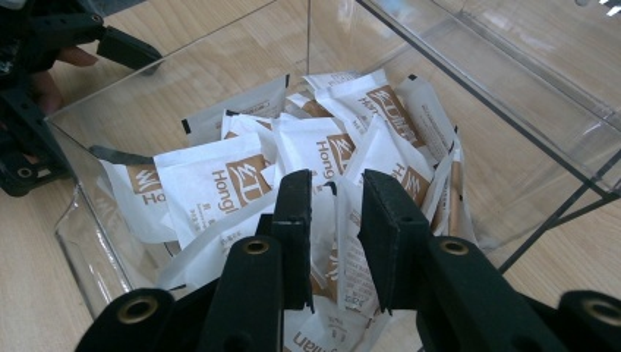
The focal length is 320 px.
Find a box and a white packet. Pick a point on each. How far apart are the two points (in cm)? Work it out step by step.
Box: pixel (516, 60), depth ~ 27.3 cm
White packet: pixel (210, 172), depth ~ 14.8 cm
Offset across the image ~ 24.5 cm
Depth offset = 27.3 - 14.8 = 12.5 cm
Total distance = sqrt(offset across the image**2 + depth offset**2) = sqrt(24.5**2 + 12.5**2) = 27.5 cm
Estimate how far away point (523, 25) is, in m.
0.285
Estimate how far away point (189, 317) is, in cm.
6.3
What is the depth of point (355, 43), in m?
0.172
